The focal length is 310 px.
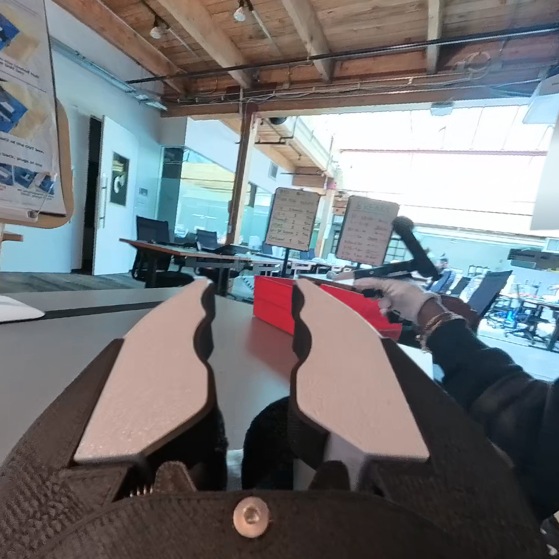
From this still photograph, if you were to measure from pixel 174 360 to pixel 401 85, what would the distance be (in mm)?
4867

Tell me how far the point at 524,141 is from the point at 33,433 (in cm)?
630.9

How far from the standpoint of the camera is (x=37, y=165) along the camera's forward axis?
18.96 inches

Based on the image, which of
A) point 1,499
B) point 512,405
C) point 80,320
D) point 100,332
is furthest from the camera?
point 80,320

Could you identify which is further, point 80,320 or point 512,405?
point 80,320

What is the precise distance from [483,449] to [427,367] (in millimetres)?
613

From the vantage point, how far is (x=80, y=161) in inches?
177.99

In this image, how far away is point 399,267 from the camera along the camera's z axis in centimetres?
57.3

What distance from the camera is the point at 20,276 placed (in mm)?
3774

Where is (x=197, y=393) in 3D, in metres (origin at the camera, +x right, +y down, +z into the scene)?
(-0.020, 0.028, 0.072)

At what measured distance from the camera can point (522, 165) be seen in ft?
17.255

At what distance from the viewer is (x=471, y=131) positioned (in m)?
4.939

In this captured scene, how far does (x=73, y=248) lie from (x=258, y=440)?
5.511 m

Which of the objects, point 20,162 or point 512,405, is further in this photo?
point 20,162

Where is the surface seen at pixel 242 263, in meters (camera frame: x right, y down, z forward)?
(-0.443, -0.161, 3.492)

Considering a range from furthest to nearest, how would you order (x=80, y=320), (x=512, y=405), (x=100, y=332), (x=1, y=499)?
(x=80, y=320) → (x=100, y=332) → (x=512, y=405) → (x=1, y=499)

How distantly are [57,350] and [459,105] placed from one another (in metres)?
4.746

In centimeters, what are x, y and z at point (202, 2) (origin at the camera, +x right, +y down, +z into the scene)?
(-89.7, -308.0, 369.3)

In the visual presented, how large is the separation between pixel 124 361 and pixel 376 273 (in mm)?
553

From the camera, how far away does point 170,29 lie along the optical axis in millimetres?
4207

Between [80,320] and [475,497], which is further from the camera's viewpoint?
[80,320]

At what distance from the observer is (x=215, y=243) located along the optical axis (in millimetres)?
4615

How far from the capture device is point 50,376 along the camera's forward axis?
0.972ft
